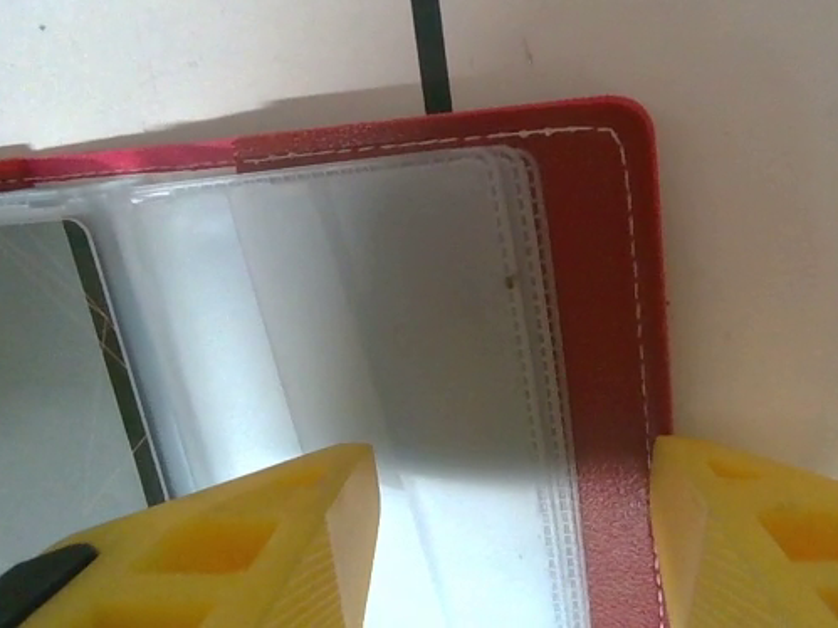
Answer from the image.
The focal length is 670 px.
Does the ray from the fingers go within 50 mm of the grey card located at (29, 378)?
no
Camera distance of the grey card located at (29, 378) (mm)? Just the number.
115
